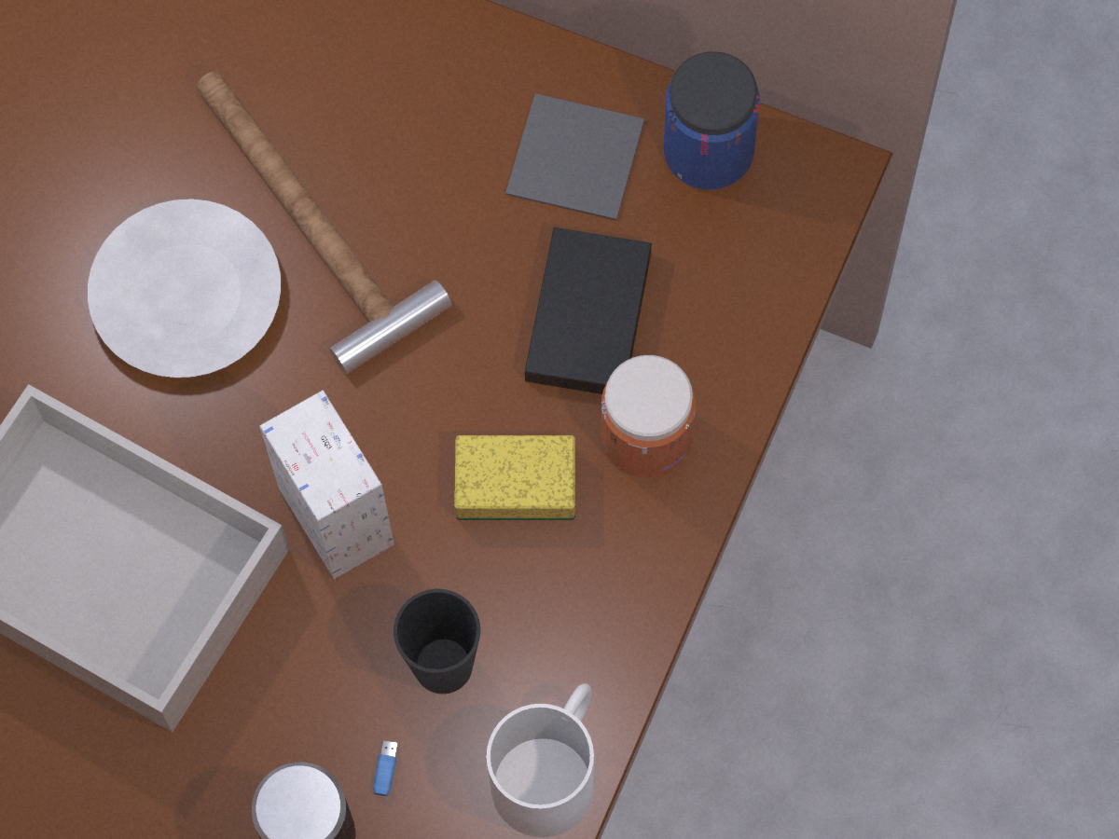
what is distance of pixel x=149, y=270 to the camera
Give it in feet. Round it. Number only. 8
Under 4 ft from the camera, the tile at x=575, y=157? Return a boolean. False
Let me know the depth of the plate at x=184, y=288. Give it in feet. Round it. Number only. 8
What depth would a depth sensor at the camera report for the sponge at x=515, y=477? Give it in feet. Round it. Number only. 8
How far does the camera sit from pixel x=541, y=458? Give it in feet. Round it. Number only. 8
